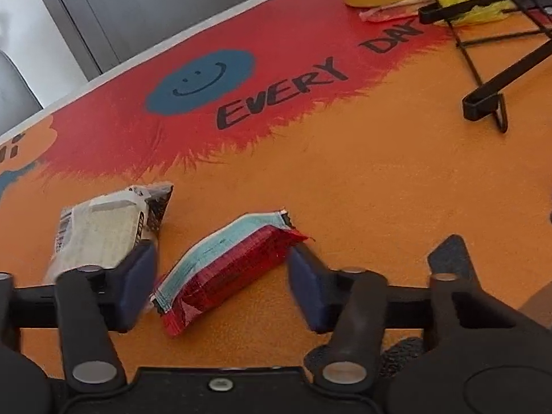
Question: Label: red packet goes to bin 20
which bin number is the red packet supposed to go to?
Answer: Bin 20

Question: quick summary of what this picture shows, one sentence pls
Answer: A black gripper is over a brightly painted orange and red tabletop with wrapped packets on it and part of a black wire rack at the top right.

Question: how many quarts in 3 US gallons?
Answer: 12 quarts

Question: How long is the red snack bar at column 228, row 271, measured along its longest visible side? Reply in plain English.
Answer: The span of the red snack bar at column 228, row 271 along its longest direction is 0.067 m.

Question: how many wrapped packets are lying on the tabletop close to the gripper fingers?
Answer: There are two packets.

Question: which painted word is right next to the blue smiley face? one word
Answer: Every

Question: need width of the red snack bar at column 228, row 271
Reply in plain English.
Answer: A grasp on the red snack bar at column 228, row 271 requires a jaw opening of about 0.026 m.

